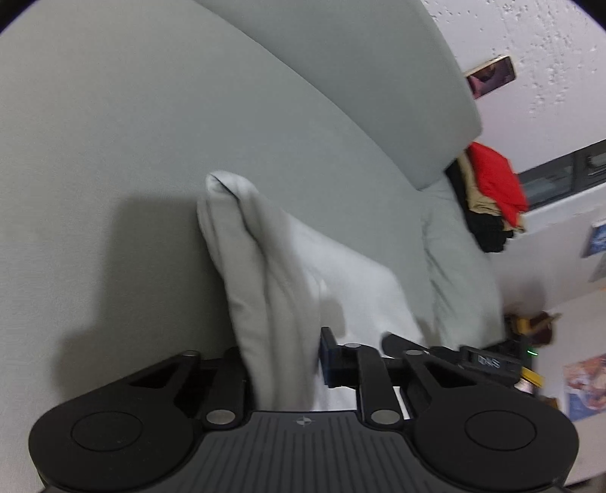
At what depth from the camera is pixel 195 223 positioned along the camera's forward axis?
129 millimetres

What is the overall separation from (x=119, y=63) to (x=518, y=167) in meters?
1.049

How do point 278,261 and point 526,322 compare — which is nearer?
point 278,261

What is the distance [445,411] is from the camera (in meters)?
0.060

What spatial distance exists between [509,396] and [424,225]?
515mm

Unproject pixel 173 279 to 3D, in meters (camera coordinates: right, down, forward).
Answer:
(-0.059, 0.005, 0.114)

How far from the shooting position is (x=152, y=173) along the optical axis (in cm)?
11.8

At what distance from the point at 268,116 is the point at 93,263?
18.5cm

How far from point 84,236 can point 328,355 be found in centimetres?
11.1

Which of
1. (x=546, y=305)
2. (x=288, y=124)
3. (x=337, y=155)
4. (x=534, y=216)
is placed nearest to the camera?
(x=288, y=124)

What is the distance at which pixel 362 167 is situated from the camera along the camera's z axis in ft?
1.092

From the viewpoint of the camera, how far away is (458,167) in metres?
0.601

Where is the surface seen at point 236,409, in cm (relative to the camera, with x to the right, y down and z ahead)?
(-1.9, 3.7, 6.6)

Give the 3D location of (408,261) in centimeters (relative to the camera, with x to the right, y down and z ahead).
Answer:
(13.3, -0.9, 35.3)

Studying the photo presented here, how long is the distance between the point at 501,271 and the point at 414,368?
1806 mm

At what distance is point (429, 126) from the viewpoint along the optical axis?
469mm

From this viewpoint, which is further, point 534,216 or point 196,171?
point 534,216

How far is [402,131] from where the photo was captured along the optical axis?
465 millimetres

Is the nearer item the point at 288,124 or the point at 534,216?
the point at 288,124

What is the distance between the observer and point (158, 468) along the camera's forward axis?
1.62 inches

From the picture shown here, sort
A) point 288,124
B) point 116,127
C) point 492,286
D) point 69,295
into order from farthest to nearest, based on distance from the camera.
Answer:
point 492,286
point 288,124
point 116,127
point 69,295

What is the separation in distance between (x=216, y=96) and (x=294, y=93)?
127 mm

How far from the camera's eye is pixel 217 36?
20.1 cm
